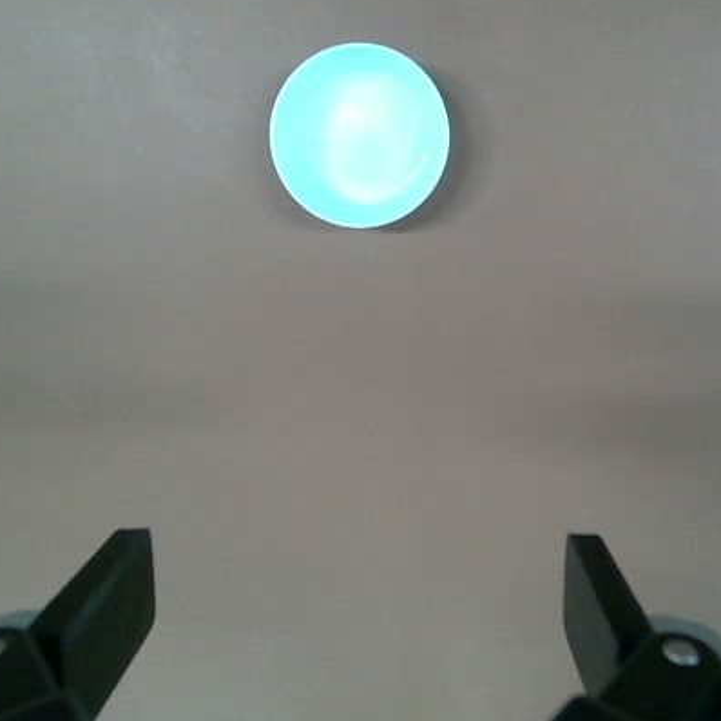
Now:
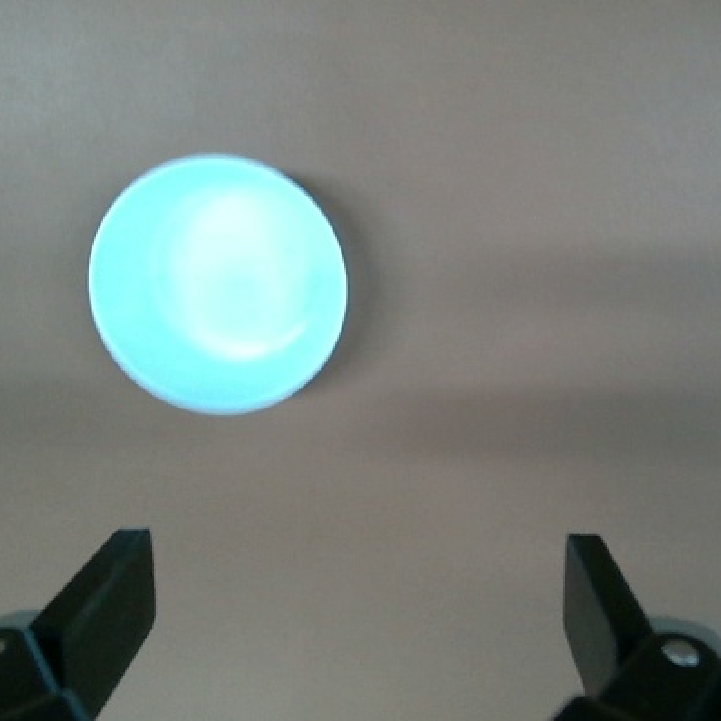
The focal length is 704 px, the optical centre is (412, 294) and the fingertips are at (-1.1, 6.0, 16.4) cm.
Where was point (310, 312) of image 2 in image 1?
[417, 166]
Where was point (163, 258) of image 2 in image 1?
[319, 122]
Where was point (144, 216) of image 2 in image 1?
[308, 89]
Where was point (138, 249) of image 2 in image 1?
[303, 113]
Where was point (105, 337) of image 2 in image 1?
[276, 170]
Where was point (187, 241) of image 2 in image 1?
[336, 111]
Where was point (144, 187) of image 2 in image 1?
[311, 64]
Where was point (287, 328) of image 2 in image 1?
[401, 179]
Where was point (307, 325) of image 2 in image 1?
[413, 176]
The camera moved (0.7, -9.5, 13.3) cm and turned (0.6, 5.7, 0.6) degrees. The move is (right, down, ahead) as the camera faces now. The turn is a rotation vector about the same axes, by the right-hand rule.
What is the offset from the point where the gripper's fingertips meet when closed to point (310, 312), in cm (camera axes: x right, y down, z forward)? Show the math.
Match in image 1: (417, 166)
Lens distortion: small
With the camera's turn undone = (417, 166) rotated by (-0.6, -5.7, -0.6) degrees = (346, 173)
Parallax in y = 173 - 312 = -139 px
Pixels from centre = 173 - 294 = -121 px
Depth = (focal length · move down - pixels from centre · move ahead) / parallax = (704 · (-9.5) - (-121) · 13.3) / (-139) = (-6688 - (-1609.3)) / (-139) = -5078.7 / (-139) = 36.5 cm
Right of the camera = (x - centre x) · depth / focal length = (310 - 412) · 36.5 / 704 = -5.3 cm
Down from the camera = (y - centre y) · depth / focal length = (312 - 294) · 36.5 / 704 = 0.9 cm
Offset = (right, down, depth) - fingertips = (-5.3, 0.9, 36.5) - (-1.1, 6.0, 16.4) = (-4.2, -5.1, 20.1) cm
Would the fingertips close on that exact spot? no
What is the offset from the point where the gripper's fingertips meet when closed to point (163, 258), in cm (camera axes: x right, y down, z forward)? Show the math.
Match in image 1: (319, 122)
Lens distortion: small
With the camera's turn undone = (319, 122) rotated by (-0.6, -5.7, -0.6) degrees = (245, 128)
Parallax in y = 128 - 258 = -130 px
Pixels from centre = 128 - 294 = -166 px
Depth = (focal length · move down - pixels from centre · move ahead) / parallax = (704 · (-9.5) - (-166) · 13.3) / (-130) = (-6688 - (-2207.8)) / (-130) = -4480.2 / (-130) = 34.5 cm
Right of the camera = (x - centre x) · depth / focal length = (163 - 412) · 34.5 / 704 = -12.2 cm
Down from the camera = (y - centre y) · depth / focal length = (258 - 294) · 34.5 / 704 = -1.8 cm
Offset = (right, down, depth) - fingertips = (-12.2, -1.8, 34.5) - (-1.1, 6.0, 16.4) = (-11.1, -7.8, 18.1) cm
Would the fingertips close on that exact spot? no
